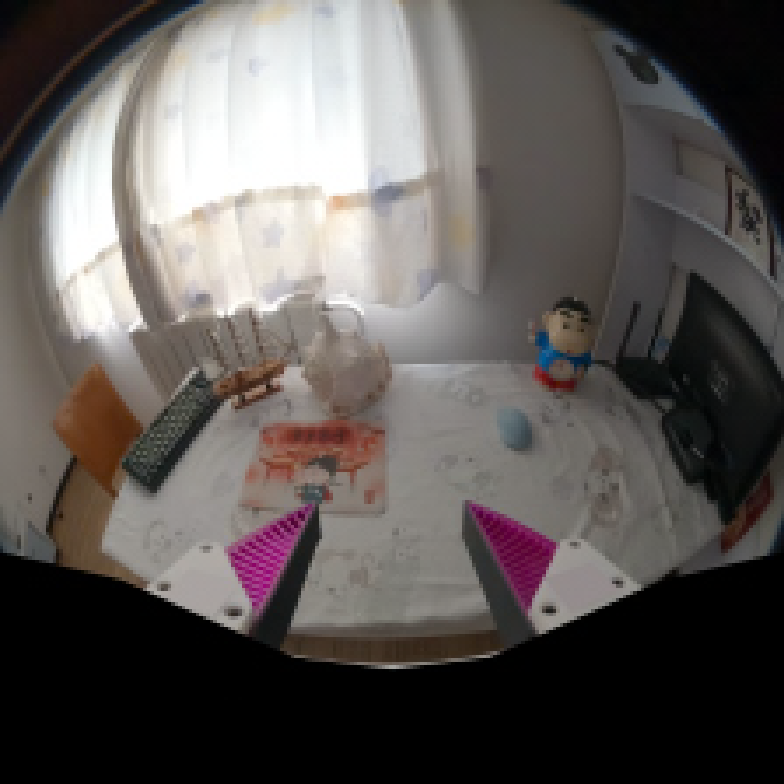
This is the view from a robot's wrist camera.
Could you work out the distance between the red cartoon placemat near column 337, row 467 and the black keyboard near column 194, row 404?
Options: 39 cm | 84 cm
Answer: 39 cm
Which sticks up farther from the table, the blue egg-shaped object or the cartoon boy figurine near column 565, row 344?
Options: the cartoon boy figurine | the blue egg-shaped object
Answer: the cartoon boy figurine
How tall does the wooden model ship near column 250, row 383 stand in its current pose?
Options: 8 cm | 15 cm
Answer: 8 cm
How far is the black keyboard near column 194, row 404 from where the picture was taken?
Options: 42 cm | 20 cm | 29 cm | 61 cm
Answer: 61 cm
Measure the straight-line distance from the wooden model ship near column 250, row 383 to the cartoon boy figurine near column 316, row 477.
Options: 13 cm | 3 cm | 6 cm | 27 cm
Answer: 27 cm
